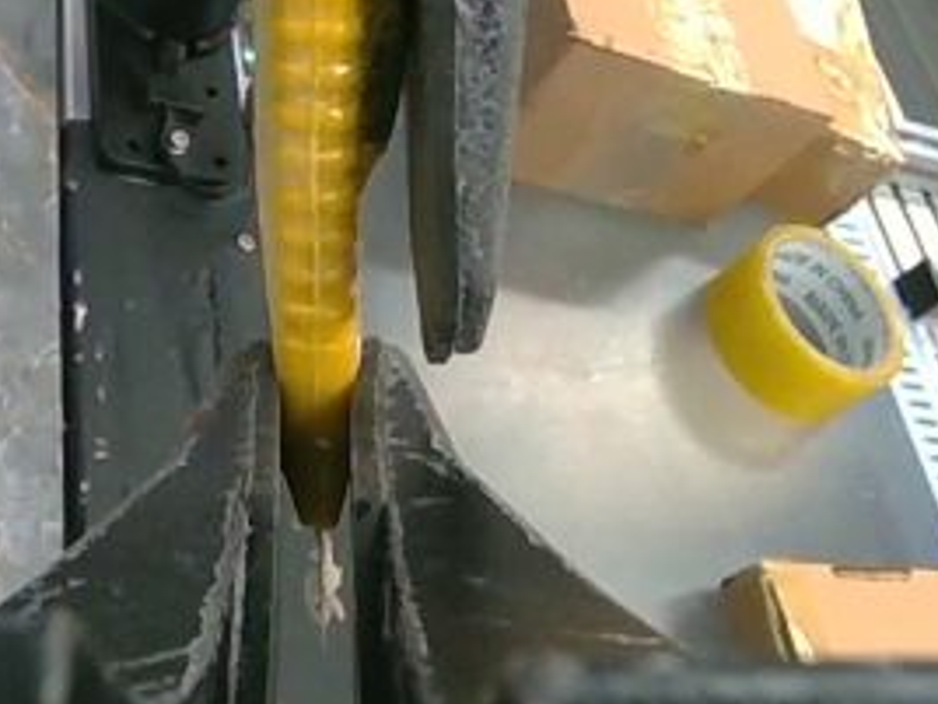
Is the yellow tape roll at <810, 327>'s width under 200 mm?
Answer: Yes
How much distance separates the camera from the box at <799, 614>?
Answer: Roughly 578 mm
